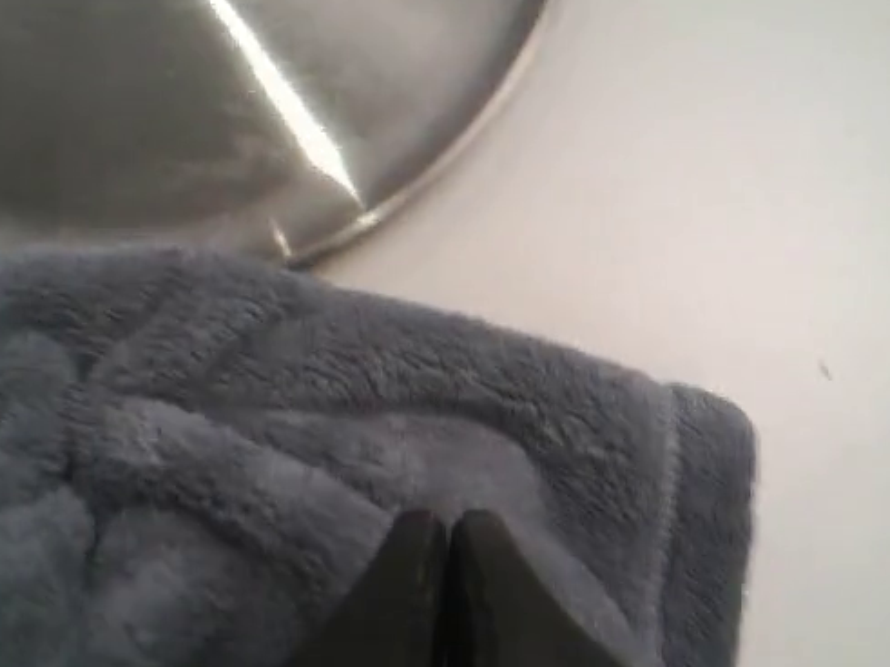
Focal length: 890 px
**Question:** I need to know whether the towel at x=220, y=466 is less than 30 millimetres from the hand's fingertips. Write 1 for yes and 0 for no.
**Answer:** 0

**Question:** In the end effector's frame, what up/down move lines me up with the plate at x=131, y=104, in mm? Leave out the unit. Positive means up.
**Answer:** 57

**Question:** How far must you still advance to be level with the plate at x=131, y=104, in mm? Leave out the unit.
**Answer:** 151

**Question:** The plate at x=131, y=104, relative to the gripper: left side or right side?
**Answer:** left

